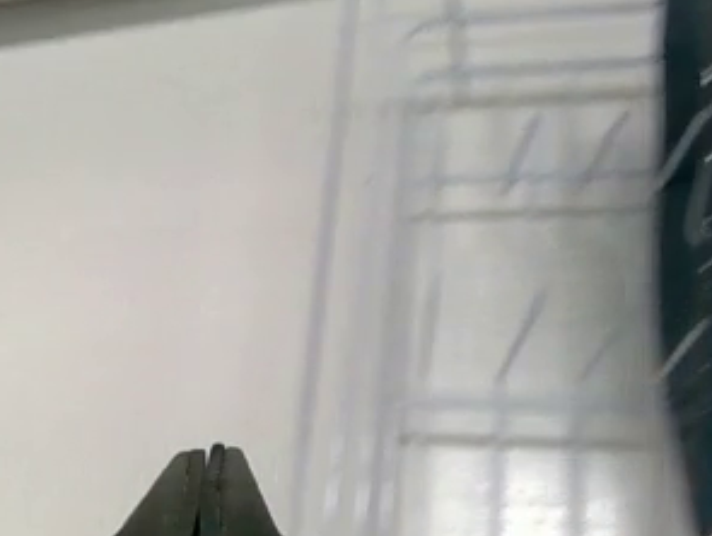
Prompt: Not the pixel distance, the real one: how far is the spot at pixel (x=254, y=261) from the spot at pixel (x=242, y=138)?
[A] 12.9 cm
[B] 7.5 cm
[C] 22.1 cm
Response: [B]

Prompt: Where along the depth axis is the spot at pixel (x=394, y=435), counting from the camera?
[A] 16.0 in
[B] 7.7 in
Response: [A]

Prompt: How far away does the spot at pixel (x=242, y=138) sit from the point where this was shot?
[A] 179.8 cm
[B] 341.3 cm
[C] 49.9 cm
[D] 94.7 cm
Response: [C]

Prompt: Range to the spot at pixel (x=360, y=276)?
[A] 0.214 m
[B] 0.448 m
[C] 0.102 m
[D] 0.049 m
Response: [B]

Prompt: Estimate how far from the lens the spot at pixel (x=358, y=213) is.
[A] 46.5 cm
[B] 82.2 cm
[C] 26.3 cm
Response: [A]

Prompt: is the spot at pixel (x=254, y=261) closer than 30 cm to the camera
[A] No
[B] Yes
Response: [A]

